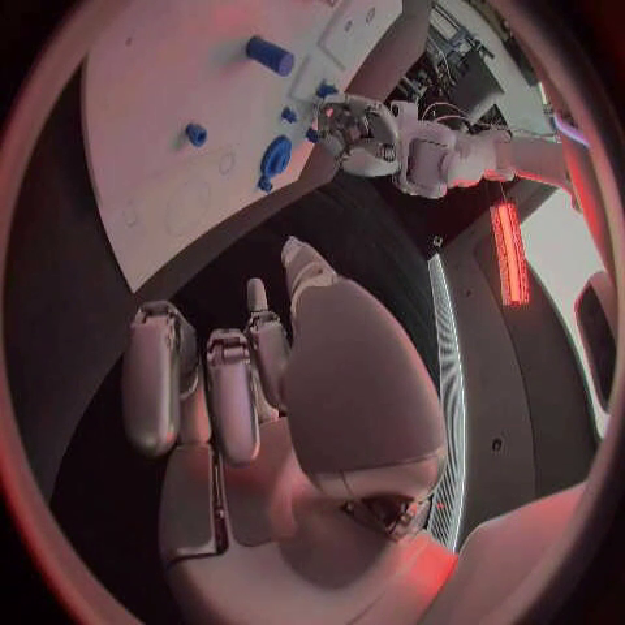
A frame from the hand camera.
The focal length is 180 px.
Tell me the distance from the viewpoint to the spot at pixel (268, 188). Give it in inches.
10.4 inches
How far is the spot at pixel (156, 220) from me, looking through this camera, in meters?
0.127 meters
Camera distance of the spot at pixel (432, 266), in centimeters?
217.6 centimeters
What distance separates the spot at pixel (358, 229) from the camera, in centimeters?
149.7 centimeters
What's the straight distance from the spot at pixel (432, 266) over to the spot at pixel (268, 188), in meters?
2.744 meters
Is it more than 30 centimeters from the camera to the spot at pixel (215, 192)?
no
